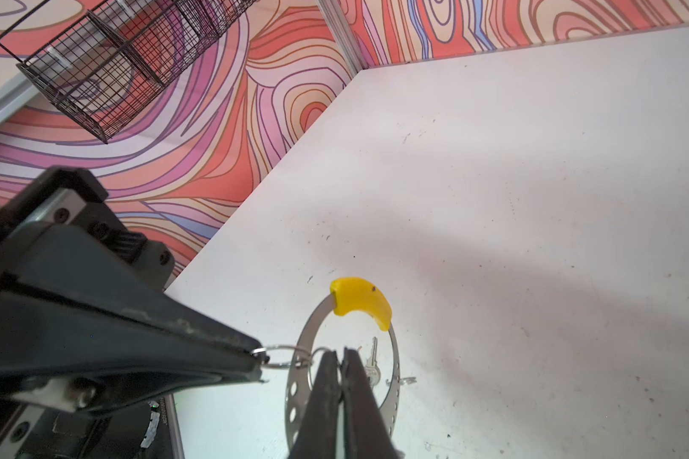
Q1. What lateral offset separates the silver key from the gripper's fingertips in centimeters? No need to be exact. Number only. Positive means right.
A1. 4

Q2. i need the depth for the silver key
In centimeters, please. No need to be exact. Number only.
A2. 27

